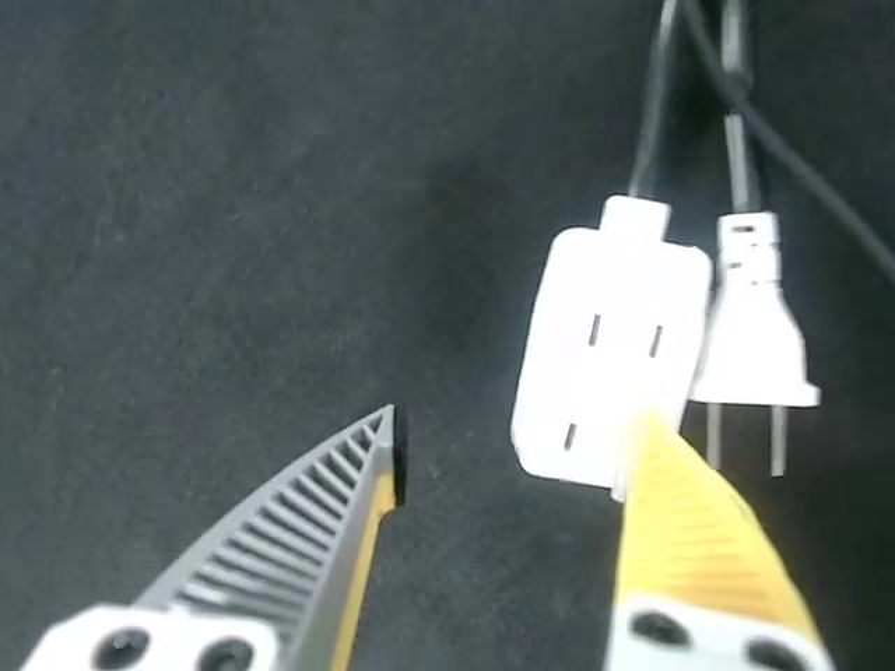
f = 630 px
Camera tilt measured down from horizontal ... 78°
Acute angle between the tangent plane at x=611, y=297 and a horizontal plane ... 12°
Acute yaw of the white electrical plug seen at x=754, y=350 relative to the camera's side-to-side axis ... 89°
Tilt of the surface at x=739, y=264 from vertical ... 79°
